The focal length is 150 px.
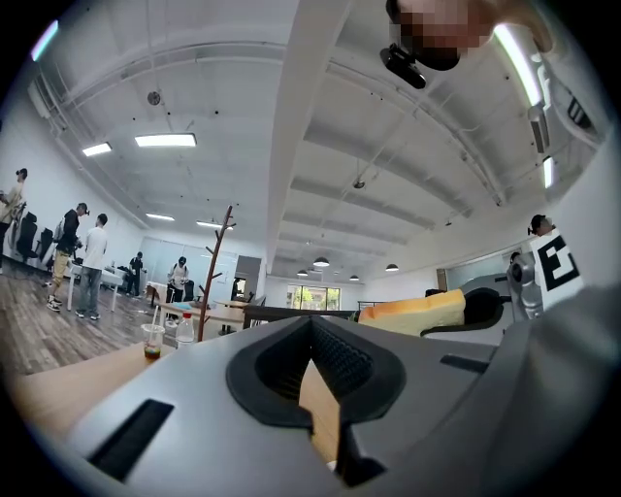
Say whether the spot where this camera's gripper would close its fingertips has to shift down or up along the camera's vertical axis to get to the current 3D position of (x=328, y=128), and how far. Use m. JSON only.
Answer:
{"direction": "up", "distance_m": 2.081}

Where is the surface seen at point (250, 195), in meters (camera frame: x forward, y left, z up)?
(4.031, 1.729, 1.498)

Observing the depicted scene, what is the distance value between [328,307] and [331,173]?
205.44 inches

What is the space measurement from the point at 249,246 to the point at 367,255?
5347mm

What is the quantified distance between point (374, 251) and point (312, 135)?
6.06 metres

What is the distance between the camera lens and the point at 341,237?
6.04 m

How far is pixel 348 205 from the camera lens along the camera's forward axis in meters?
4.23

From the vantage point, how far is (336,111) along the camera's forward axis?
1799 mm

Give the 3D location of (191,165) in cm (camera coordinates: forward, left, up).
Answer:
(280.7, 294.6, 202.5)

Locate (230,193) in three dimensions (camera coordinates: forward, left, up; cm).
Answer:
(394.8, 236.5, 157.9)

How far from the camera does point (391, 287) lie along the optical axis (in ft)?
20.09

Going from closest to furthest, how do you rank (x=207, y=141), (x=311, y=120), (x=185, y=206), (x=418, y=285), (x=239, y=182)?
(x=311, y=120) → (x=207, y=141) → (x=239, y=182) → (x=185, y=206) → (x=418, y=285)

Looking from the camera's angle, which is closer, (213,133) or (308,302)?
(213,133)

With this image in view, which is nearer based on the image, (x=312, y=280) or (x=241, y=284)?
(x=241, y=284)

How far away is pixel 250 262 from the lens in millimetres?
5469

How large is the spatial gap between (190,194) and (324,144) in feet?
14.56

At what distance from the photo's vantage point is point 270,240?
3124 millimetres

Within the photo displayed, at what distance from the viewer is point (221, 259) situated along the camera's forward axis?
5.00m

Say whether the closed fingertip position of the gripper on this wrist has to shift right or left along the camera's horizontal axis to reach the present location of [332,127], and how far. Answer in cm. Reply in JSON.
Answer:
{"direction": "right", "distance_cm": 38.1}

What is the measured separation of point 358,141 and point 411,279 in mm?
5885

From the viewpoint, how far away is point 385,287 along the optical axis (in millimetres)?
6310

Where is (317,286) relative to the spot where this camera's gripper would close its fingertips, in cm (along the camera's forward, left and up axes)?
(614.7, -35.1, -171.7)

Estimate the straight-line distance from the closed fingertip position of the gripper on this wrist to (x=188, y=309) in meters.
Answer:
1.99

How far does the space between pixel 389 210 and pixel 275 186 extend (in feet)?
13.18

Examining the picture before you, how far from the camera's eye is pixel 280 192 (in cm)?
157.2

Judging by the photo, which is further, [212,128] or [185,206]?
[185,206]

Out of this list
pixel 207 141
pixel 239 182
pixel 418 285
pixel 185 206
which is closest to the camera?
pixel 207 141
